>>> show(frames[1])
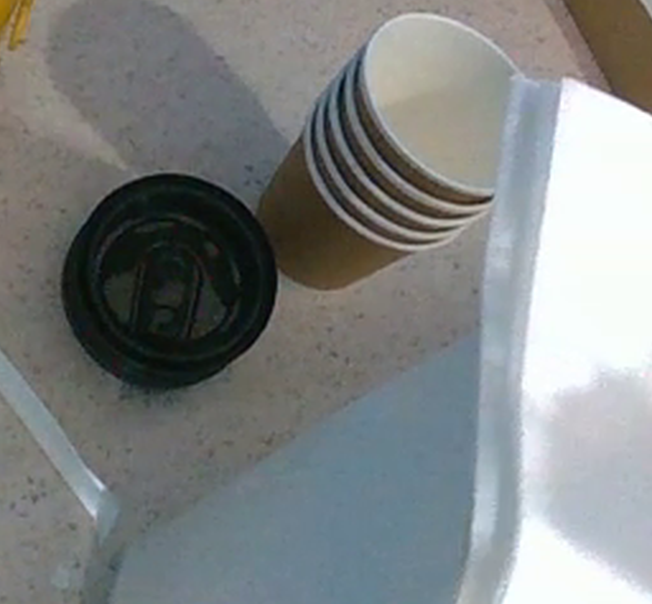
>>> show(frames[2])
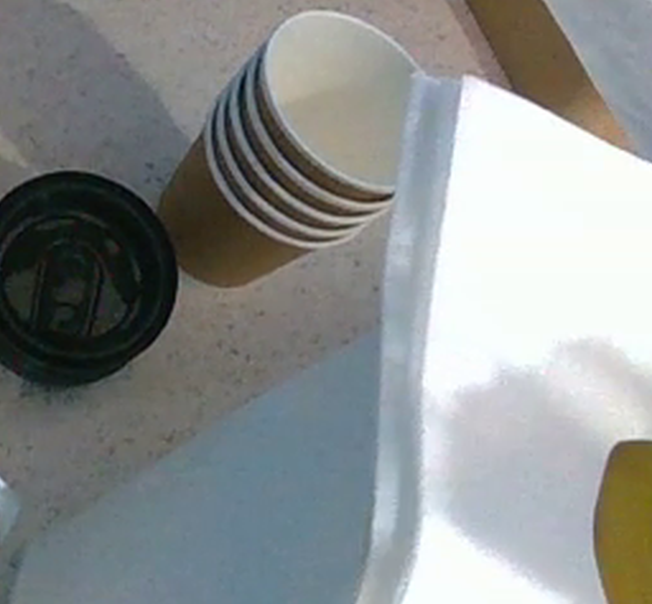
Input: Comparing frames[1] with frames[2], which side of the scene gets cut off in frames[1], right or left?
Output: Right
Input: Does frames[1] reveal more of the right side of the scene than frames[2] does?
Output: No
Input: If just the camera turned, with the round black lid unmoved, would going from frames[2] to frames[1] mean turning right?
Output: No
